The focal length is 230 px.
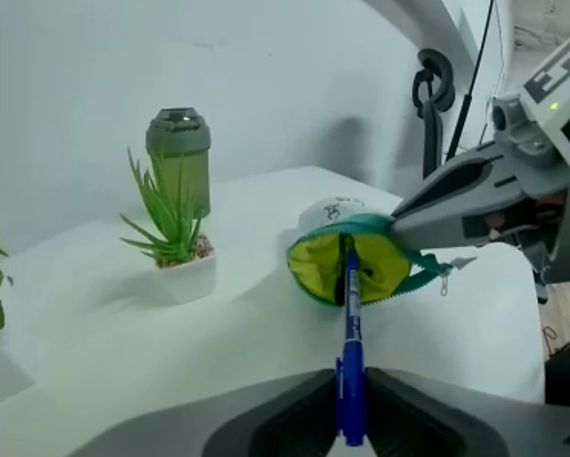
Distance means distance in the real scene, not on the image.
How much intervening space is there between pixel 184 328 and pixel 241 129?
1.683ft

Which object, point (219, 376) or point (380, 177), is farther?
point (380, 177)

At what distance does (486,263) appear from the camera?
264mm

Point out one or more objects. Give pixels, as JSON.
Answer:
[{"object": "blue pen", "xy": [350, 328]}]

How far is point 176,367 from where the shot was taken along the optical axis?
154 mm

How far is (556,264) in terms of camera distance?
84 mm

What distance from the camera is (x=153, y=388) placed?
138 mm

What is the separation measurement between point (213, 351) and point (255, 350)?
3.2cm

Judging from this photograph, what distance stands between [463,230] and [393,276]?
8.0 centimetres

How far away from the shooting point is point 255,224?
34.9 cm

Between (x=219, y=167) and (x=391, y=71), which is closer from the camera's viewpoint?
(x=219, y=167)

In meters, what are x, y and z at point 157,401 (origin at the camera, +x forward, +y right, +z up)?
(0.130, -0.094, -0.110)

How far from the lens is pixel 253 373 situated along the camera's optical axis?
15.0 cm

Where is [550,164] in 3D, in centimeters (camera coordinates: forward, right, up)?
(7.0, 13.3, 4.0)

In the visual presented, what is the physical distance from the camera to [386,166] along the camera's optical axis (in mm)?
1165

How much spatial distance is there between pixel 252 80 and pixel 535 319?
2.331 ft

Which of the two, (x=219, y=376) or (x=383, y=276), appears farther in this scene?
(x=383, y=276)

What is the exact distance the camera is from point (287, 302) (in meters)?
0.212
